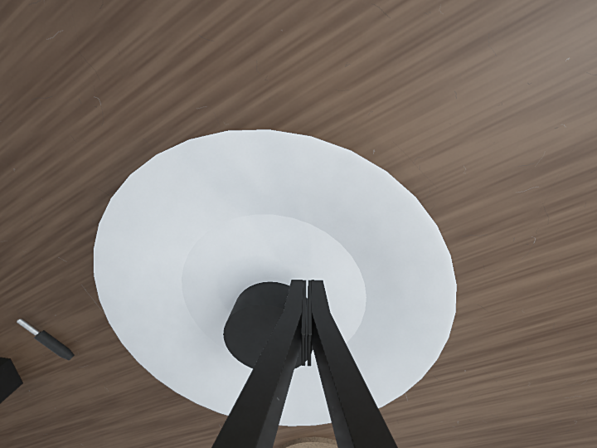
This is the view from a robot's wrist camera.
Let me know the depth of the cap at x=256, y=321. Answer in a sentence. Relative to the camera, the cap at x=256, y=321 sits at a depth of 14.8 cm.
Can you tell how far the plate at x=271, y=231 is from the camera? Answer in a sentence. From the lens, the plate at x=271, y=231 is about 14.9 cm away.
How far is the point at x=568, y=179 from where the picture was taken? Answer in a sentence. Along the camera's viewing axis, the point at x=568, y=179 is 12.7 cm out.
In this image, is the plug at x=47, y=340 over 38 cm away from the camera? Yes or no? No.
